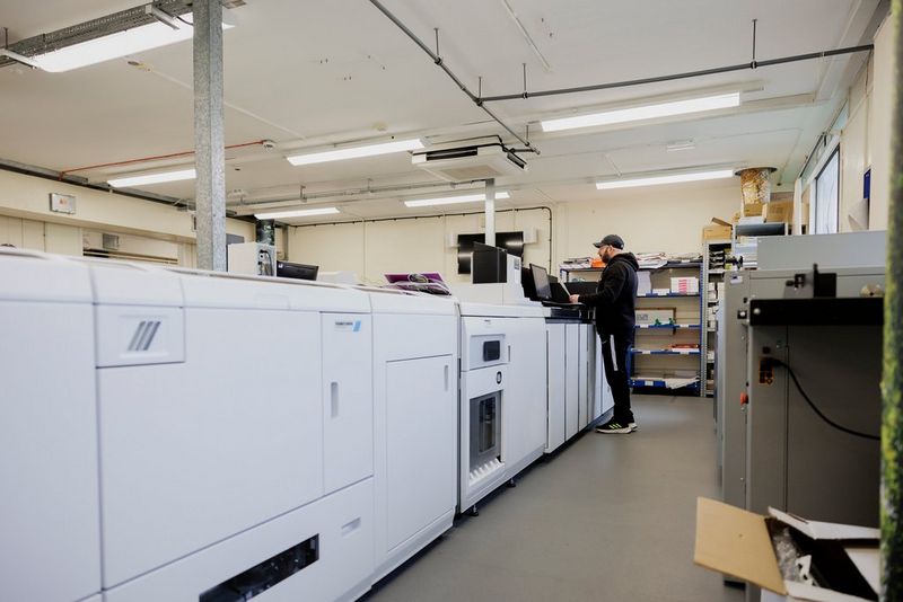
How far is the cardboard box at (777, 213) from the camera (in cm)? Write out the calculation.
Edges: (766, 211), (792, 211)
Physical size ≈ 32.0 cm
Size in the image = 792 - 766 = 26 px
Focal length ≈ 510 px
Distance from the camera = focal length · physical size / size in the image = 510 · 32.0 / 26 = 627.7 cm
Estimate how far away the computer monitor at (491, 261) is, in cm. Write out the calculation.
Edges: (485, 243), (485, 284)
Physical size ≈ 26.4 cm
Size in the image = 284 - 243 = 41 px
Distance from the camera = focal length · physical size / size in the image = 510 · 26.4 / 41 = 328.4 cm
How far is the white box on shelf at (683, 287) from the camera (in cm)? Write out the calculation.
Edges: (670, 286), (699, 286)
Physical size ≈ 37.1 cm
Size in the image = 699 - 670 = 29 px
Distance from the camera = focal length · physical size / size in the image = 510 · 37.1 / 29 = 652.4 cm
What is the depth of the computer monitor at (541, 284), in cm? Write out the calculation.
Edges: (537, 265), (545, 300)
Physical size ≈ 28.7 cm
Size in the image = √((545 - 537)² + (300 - 265)²) = 36 px
Distance from the camera = focal length · physical size / size in the image = 510 · 28.7 / 36 = 406.6 cm
